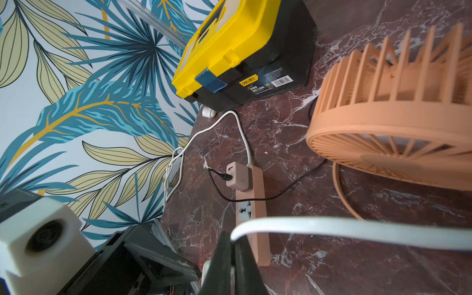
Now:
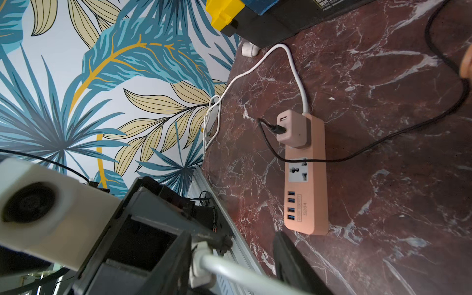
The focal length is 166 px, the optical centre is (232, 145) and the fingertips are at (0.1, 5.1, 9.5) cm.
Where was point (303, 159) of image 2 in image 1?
[246, 199]
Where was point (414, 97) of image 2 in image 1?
[308, 153]
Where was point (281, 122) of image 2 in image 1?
[229, 171]
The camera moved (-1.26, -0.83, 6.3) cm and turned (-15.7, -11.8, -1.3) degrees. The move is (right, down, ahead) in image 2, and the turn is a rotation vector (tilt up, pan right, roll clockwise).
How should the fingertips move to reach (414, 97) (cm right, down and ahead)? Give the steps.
Match in image 1: (308, 153)
Lens distortion: small
Without the rotation = (308, 153) rotated by (15.7, 11.8, 1.3) degrees = (358, 107)
Shift in x = 358 - 414 = -56 px
Pixels from centre = 358 - 232 = 126 px
Depth = (focal length * move right - pixels from centre * move ahead) / shift = (166 * (-1.26) - 126 * 6.3) / (-56) = (-209.16 - 793.8) / (-56) = -1002.96 / (-56) = 17.9 cm
Right of the camera: about 19.8 cm
Down from the camera: about -4.8 cm
Offset = (right, down, depth) - fingertips = (19.8, -4.8, 17.9) - (0.1, 5.1, 9.5) = (19.7, -9.9, 8.4) cm
Between the fingers? no
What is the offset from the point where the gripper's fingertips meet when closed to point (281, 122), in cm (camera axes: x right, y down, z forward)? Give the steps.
Match in image 1: (229, 171)
Lens distortion: small
Without the rotation = (229, 171) rotated by (15.7, 11.8, 1.3) degrees = (264, 125)
Shift in x = 264 - 281 = -17 px
Pixels from centre = 264 - 232 = 32 px
Depth = (focal length * move right - pixels from centre * move ahead) / shift = (166 * (-1.26) - 32 * 6.3) / (-17) = (-209.16 - 201.6) / (-17) = -410.76 / (-17) = 24.2 cm
Right of the camera: about 7.2 cm
Down from the camera: about -3.1 cm
Offset = (right, down, depth) - fingertips = (7.2, -3.1, 24.2) - (0.1, 5.1, 9.5) = (7.1, -8.2, 14.7) cm
Between the fingers? no
